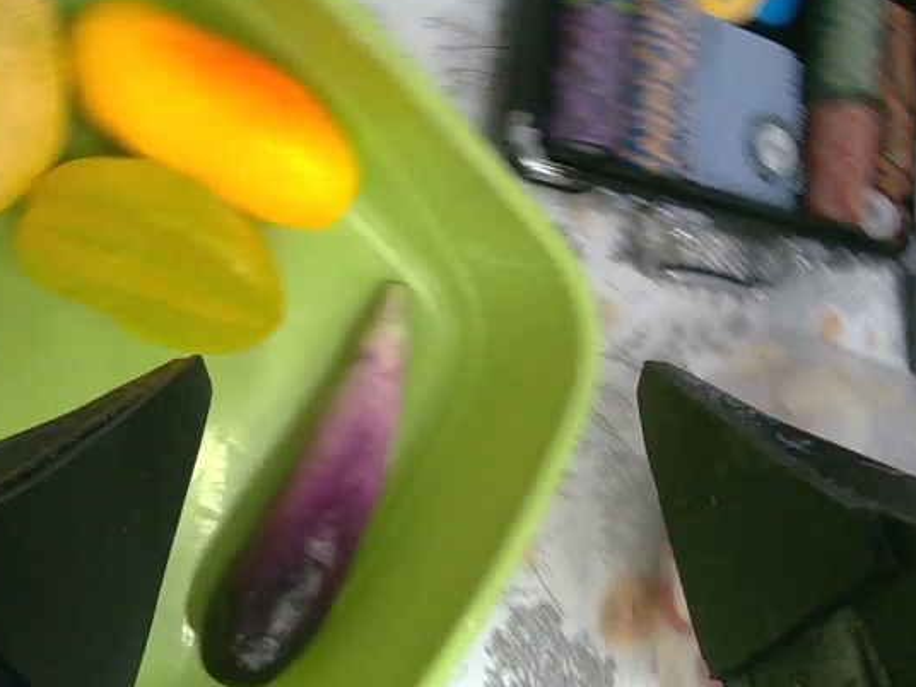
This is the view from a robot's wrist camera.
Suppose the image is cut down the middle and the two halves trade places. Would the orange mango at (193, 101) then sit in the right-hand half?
Yes
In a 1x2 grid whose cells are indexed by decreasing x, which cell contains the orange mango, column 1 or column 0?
Column 1
